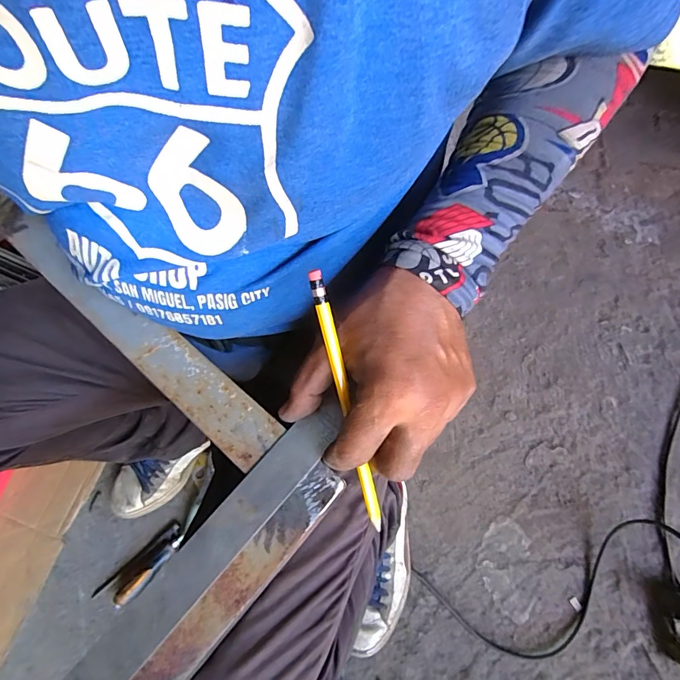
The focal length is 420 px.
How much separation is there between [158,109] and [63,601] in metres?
0.81

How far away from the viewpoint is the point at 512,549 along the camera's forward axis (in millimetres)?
654

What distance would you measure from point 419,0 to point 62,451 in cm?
55.5

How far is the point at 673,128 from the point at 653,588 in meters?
1.01

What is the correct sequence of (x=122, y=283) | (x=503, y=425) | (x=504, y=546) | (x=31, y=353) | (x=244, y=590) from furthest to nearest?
(x=503, y=425)
(x=504, y=546)
(x=31, y=353)
(x=122, y=283)
(x=244, y=590)

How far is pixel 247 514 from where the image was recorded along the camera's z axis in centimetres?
25.4

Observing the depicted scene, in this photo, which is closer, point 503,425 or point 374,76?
point 374,76

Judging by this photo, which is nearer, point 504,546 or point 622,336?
point 504,546

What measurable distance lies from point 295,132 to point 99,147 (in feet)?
0.29

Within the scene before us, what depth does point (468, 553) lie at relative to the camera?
658 millimetres

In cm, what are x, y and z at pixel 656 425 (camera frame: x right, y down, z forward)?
(53.9, 14.6, 71.1)

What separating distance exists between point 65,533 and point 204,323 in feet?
2.19

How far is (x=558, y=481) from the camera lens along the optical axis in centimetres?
68.9

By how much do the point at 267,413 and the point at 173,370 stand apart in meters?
0.08

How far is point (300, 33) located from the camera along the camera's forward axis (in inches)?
5.60

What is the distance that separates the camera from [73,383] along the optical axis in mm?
403

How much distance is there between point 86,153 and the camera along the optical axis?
182 mm

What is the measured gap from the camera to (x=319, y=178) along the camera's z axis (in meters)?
0.19

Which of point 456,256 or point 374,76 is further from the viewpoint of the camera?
point 456,256

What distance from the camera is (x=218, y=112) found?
162 millimetres

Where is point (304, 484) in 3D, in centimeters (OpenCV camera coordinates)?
(-2.2, 9.0, 26.1)

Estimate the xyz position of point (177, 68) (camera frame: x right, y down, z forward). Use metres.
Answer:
(-0.059, -0.098, 0.151)

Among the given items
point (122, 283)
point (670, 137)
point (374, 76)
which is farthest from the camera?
point (670, 137)
